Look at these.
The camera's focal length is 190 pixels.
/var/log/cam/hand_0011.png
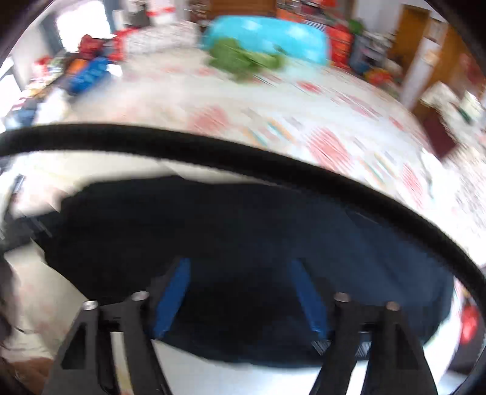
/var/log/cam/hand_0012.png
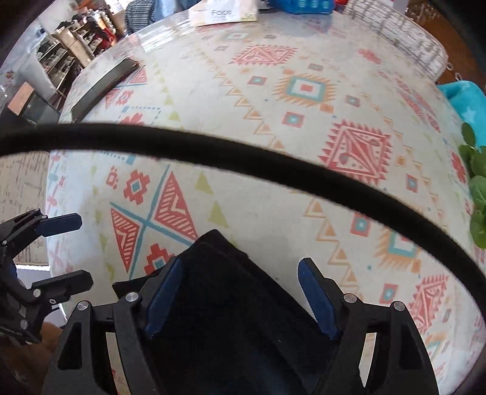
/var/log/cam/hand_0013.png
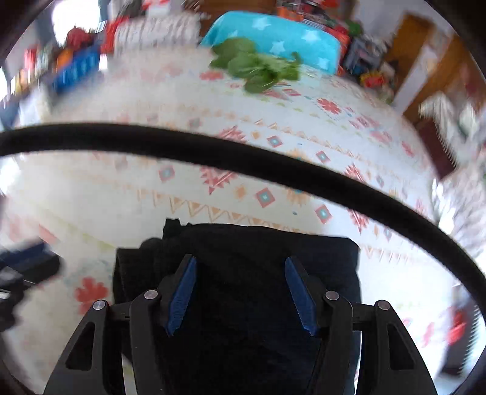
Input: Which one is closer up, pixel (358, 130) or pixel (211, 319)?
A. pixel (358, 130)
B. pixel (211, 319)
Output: B
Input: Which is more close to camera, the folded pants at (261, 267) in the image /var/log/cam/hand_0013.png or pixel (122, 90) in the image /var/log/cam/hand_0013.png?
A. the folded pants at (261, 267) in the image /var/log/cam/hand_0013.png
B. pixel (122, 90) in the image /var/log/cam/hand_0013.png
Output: A
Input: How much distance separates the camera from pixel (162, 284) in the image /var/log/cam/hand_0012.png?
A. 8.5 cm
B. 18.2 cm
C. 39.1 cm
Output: A
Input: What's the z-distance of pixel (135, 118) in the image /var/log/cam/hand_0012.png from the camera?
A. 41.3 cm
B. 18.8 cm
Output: B
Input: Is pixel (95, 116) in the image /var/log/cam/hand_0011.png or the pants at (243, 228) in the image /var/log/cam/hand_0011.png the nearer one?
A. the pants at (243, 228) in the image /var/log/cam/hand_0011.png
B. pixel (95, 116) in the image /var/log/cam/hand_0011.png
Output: A
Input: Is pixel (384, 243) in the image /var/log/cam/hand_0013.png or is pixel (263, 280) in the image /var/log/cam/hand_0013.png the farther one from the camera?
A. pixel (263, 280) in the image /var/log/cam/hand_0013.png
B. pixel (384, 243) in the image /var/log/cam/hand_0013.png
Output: B
